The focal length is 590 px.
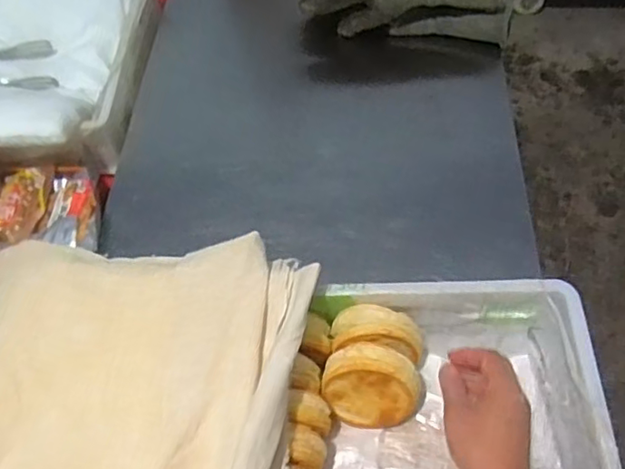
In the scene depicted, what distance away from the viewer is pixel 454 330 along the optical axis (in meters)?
0.669

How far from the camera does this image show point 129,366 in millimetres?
601

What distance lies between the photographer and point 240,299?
61.5cm

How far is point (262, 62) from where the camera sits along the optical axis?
3.453ft

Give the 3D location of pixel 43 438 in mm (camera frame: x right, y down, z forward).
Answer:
(-249, 189, 573)

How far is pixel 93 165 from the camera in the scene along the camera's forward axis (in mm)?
902

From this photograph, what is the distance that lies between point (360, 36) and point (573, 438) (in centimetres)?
69.2

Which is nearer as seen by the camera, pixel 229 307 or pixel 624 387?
pixel 229 307

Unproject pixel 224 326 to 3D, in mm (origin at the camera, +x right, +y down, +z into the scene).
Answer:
(-88, 92, 605)

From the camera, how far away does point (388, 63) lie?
99.3 cm

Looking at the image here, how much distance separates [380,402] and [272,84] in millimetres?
611

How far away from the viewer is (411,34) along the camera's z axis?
3.203 ft

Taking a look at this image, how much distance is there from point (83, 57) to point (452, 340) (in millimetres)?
781

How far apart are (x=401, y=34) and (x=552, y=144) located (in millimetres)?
1121

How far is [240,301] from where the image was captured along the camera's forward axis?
24.18 inches

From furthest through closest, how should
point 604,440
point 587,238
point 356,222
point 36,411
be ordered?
point 587,238
point 356,222
point 36,411
point 604,440

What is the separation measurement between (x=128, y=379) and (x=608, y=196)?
1.638 m

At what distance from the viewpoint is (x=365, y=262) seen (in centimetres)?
82.9

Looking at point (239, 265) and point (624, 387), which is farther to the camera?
point (624, 387)

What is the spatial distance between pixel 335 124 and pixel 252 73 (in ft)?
0.605

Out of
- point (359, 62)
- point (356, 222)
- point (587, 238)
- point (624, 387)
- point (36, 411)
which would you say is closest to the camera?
point (36, 411)

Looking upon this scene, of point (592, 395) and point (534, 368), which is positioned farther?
point (534, 368)

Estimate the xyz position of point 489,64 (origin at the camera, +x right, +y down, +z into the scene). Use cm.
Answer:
(28.8, -27.6, 94.8)
